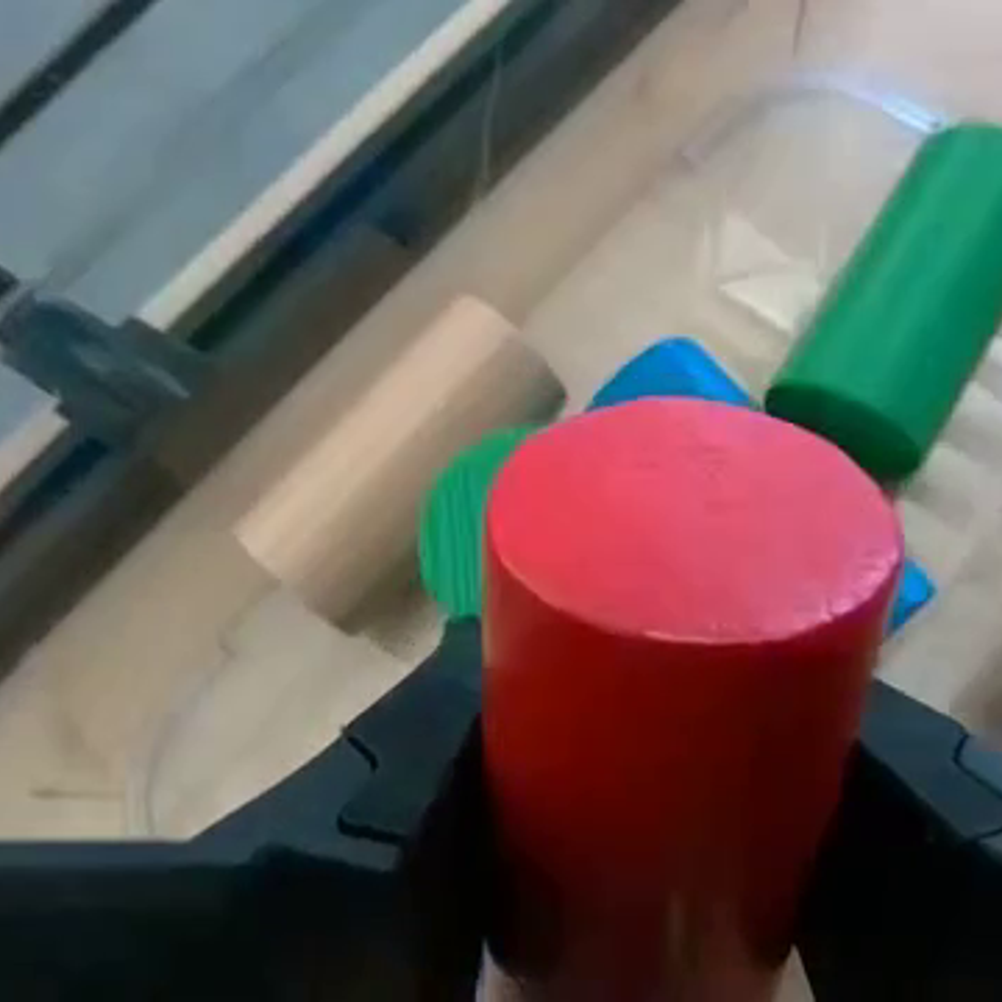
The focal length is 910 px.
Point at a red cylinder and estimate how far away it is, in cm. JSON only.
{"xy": [691, 672], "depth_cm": 5.6}
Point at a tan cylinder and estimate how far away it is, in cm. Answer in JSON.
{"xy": [393, 455], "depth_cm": 15.7}
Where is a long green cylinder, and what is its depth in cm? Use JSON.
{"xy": [919, 288], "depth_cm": 15.4}
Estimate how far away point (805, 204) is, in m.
0.195
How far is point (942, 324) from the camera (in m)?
0.153
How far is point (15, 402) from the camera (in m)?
0.186
